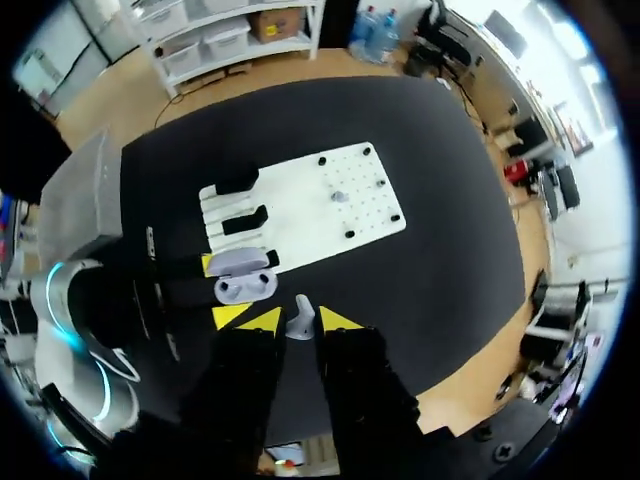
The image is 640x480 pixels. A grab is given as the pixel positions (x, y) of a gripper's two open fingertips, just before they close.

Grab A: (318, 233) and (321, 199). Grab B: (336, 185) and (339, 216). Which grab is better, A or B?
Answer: B

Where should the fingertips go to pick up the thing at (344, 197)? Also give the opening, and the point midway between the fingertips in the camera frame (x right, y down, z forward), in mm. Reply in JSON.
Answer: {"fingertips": [[327, 192], [349, 209]], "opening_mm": 40, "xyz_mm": [44, -47, 302]}

